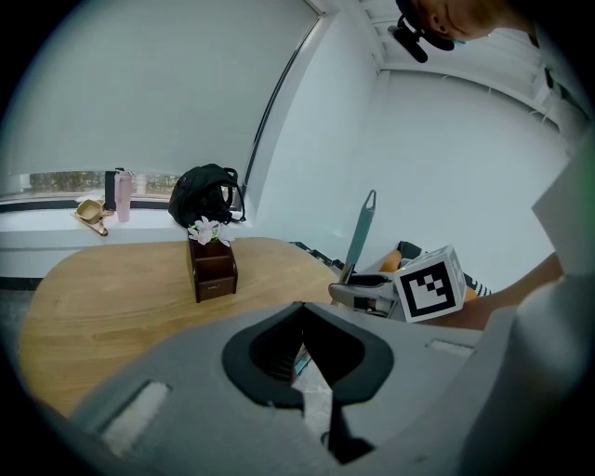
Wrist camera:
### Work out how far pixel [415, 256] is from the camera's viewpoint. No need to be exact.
~1.07 metres

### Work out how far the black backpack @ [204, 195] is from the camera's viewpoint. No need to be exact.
~0.61 metres

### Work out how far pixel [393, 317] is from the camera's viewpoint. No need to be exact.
~0.15 metres

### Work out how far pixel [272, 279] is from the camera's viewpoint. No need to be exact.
~0.44 metres

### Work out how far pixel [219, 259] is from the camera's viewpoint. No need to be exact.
~0.31 metres

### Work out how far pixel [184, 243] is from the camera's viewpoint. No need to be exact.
~0.42 metres

